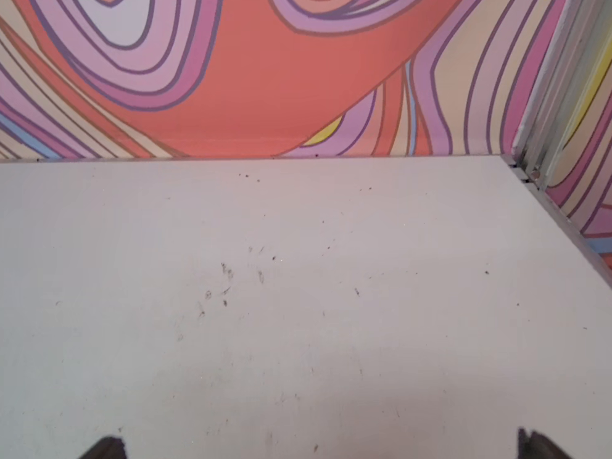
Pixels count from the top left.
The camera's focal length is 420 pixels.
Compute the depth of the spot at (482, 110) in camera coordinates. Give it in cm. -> It's roughly 46.4 cm from the lens.
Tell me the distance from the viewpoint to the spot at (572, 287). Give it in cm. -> 31.5 cm or so.
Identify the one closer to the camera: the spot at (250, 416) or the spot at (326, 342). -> The spot at (250, 416) is closer.
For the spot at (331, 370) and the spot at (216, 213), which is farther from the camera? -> the spot at (216, 213)
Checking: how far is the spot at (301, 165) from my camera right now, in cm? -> The camera is 43.3 cm from the spot at (301, 165).
